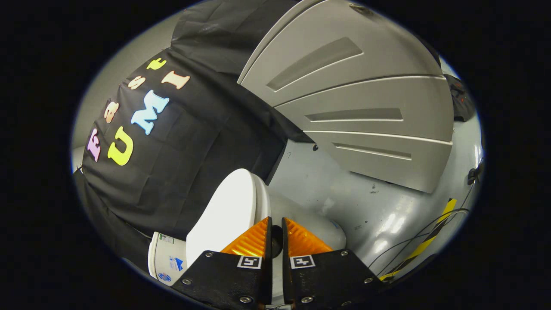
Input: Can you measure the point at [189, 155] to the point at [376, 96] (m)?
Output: about 1.064m
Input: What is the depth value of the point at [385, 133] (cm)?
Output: about 17.4cm
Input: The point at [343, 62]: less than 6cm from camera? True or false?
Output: false
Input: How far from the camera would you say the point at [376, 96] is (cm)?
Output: about 12.4cm
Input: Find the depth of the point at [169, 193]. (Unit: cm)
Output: about 77.8cm
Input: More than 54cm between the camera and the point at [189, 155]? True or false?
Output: true
